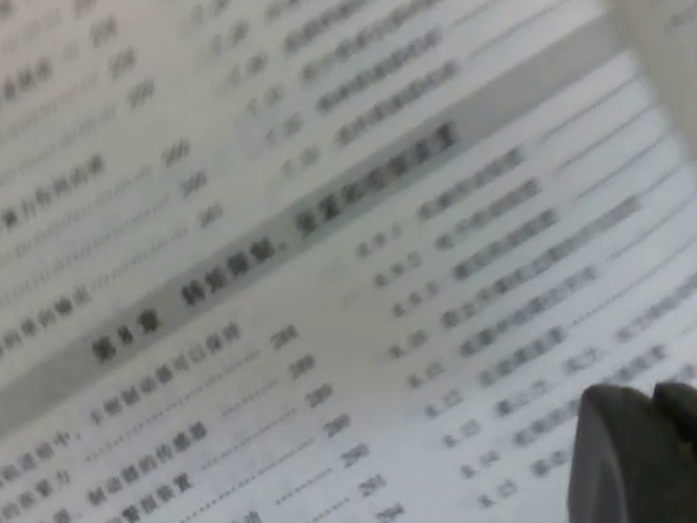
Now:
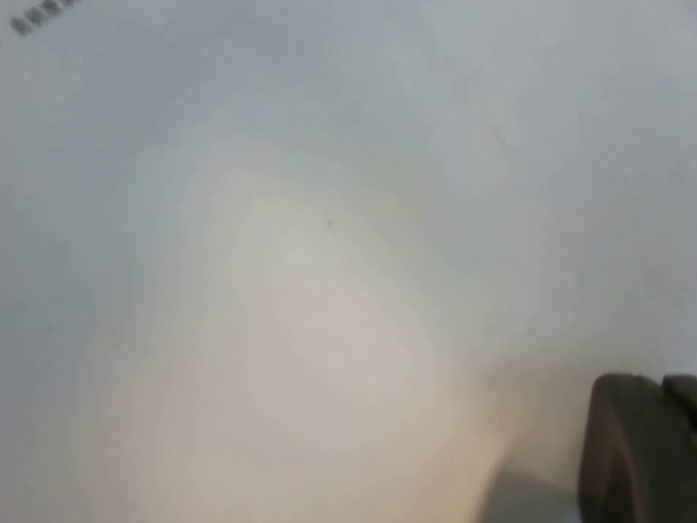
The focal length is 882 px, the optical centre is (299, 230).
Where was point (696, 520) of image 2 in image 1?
on the gripper
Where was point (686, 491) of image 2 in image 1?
on the gripper
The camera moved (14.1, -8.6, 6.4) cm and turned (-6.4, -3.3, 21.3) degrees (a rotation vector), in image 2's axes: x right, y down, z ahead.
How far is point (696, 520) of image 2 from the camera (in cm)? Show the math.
In image 1: it moves with the camera, so can't triangulate
Estimated depth ≈ 7.9 cm
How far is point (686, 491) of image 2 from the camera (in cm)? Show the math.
In image 1: it moves with the camera, so can't triangulate
Estimated depth ≈ 8.4 cm
